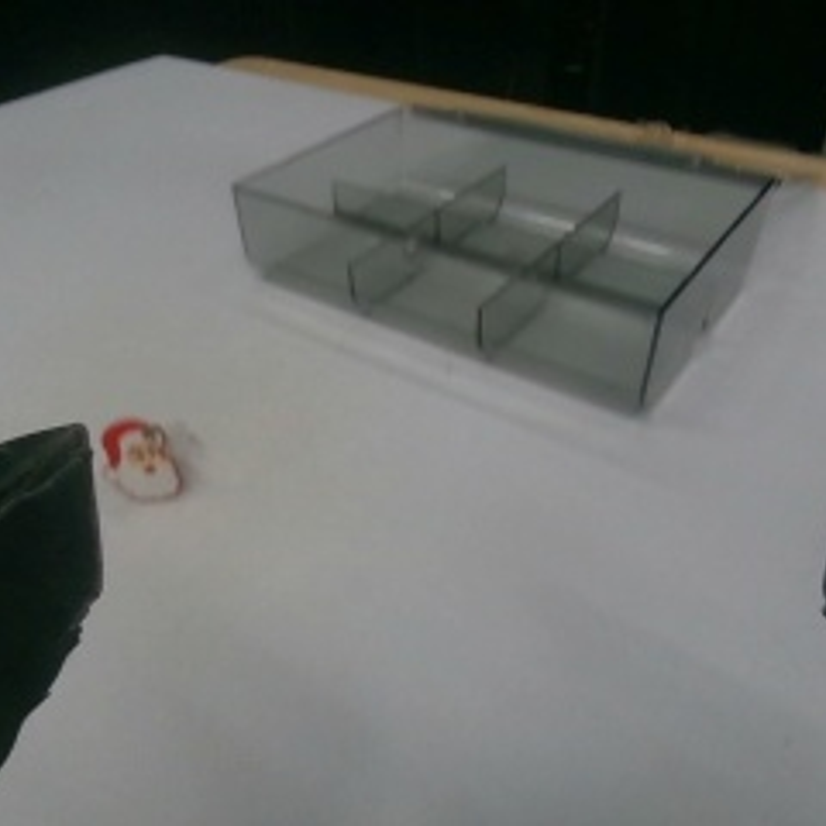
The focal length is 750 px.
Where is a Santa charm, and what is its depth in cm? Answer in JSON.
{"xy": [139, 473], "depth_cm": 22.5}
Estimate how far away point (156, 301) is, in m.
0.328
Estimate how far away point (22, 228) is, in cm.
39.1
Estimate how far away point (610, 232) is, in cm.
33.6
